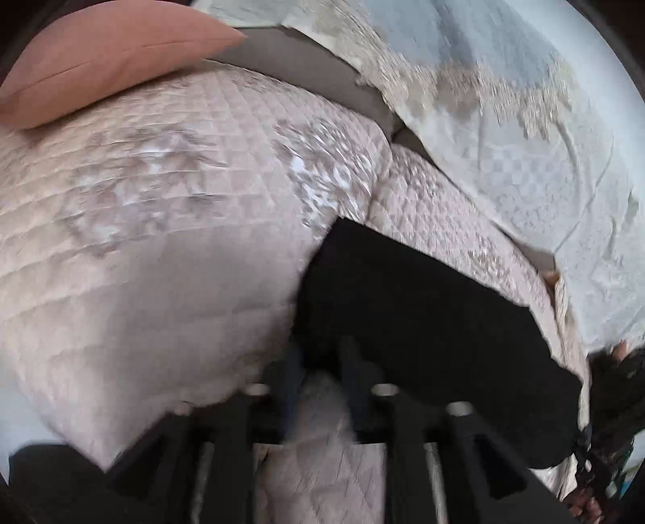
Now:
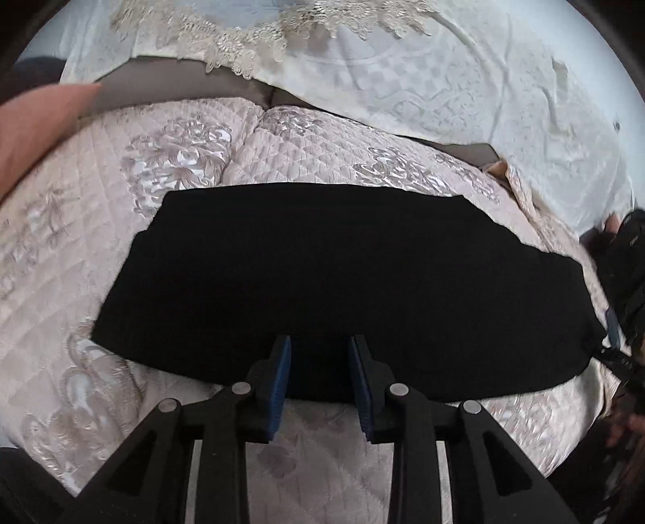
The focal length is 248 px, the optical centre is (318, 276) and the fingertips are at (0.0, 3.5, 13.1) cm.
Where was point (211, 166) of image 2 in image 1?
[361, 198]
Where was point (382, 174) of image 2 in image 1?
[484, 267]
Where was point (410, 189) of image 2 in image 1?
[499, 289]
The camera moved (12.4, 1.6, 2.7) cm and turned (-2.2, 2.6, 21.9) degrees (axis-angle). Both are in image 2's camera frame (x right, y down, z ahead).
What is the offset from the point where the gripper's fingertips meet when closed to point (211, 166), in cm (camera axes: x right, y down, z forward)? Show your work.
In image 1: (361, 198)
Lens distortion: too large to triangulate
Depth by eye ≈ 24.9 cm
Right of the camera ≈ -12.5 cm
Down from the camera ≈ -12.8 cm
From the fingertips = (right, down, depth) − fingertips = (-12.5, -12.8, 24.9) − (0.0, 3.5, 13.1) = (-12.5, -16.3, 11.8) cm
Is that point where the fingertips would close? no
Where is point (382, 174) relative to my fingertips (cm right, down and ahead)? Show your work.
In image 1: (484, 267)
Lens distortion: too large to triangulate
Depth by eye ≈ 28.3 cm
Right of the camera ≈ 8.0 cm
Down from the camera ≈ -12.7 cm
From the fingertips = (right, down, depth) − fingertips = (8.0, -12.7, 28.3) − (0.0, 3.5, 13.1) = (8.0, -16.2, 15.2) cm
Is that point where the fingertips would close? no
